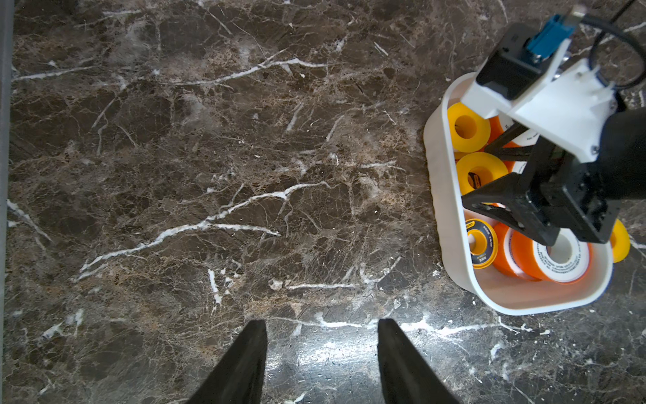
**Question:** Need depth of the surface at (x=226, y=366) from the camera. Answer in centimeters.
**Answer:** 6.9 centimeters

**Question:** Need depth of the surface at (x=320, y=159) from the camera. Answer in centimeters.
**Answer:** 29.6 centimeters

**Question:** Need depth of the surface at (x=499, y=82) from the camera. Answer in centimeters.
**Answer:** 16.3 centimeters

